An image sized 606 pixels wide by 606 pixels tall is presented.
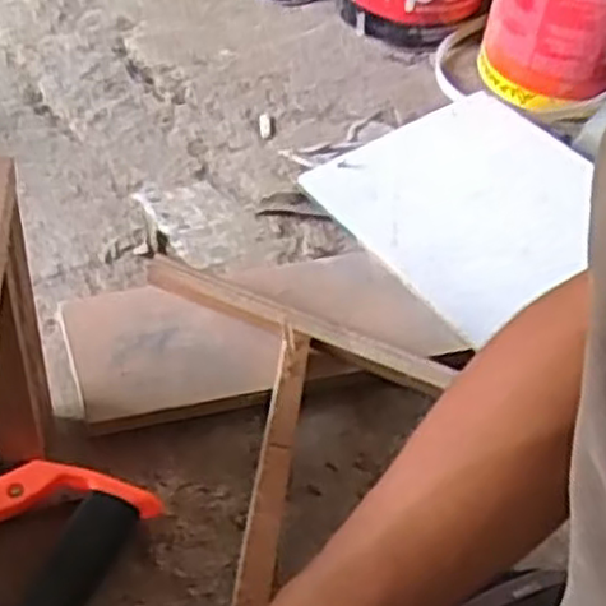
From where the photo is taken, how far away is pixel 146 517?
55.9cm

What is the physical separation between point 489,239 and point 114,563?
393 millimetres

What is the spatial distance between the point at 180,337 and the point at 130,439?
3.32 inches

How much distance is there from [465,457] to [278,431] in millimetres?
211

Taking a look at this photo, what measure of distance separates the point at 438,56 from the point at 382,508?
66.6 cm

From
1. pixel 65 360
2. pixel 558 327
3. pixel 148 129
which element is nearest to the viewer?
pixel 558 327

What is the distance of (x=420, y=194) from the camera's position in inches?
30.80

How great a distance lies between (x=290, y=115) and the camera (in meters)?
0.877

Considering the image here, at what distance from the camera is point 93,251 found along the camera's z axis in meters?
0.719

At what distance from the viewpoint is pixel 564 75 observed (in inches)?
35.09

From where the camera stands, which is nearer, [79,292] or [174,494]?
[174,494]

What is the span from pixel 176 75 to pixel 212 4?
0.153m

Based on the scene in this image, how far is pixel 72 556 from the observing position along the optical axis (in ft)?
1.758

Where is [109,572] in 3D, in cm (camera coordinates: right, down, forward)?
(-11.8, 16.4, 54.0)

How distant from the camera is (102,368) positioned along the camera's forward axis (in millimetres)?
625

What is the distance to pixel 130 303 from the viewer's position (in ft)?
2.200

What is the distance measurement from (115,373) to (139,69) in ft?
1.258

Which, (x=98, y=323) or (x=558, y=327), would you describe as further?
(x=98, y=323)

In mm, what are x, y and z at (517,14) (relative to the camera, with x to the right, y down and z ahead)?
(188, -256, 875)

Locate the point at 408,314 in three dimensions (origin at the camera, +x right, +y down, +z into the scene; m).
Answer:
(0.076, 0.010, 0.694)

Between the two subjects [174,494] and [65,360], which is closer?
[174,494]

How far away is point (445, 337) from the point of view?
68.1 cm

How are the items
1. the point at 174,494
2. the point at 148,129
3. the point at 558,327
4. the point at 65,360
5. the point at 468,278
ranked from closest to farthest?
the point at 558,327
the point at 174,494
the point at 65,360
the point at 468,278
the point at 148,129
